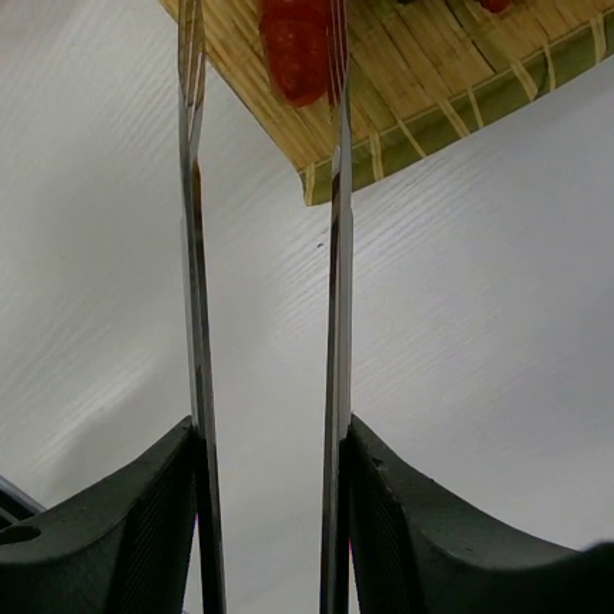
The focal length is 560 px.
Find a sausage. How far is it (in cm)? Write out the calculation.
Position in the image: (295, 50)
Edge pixels: (264, 54), (329, 54)
Apparent size = 329 − 264 = 65 px
Physical size ≈ 2.3 cm
Depth = focal length × physical size / apparent size = 560 × 2.3 / 65 = 19.8 cm
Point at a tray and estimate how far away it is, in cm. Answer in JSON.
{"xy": [428, 86], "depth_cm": 21.0}
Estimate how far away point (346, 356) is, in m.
0.305
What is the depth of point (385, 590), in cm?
8.4
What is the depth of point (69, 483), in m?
0.394
